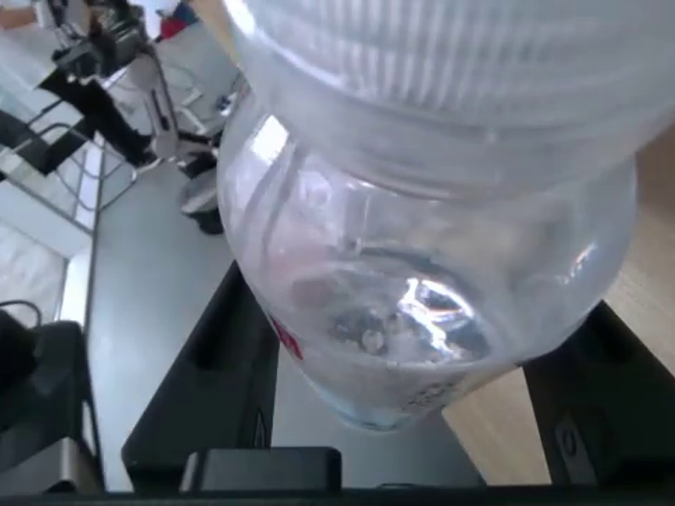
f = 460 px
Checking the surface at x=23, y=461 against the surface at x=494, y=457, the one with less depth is the surface at x=494, y=457.
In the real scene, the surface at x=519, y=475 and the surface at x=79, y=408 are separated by 45 centimeters, point to point.
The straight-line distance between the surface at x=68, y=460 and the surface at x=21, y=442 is 8 centimeters.
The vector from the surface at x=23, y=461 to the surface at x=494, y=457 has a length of 46 centimeters.
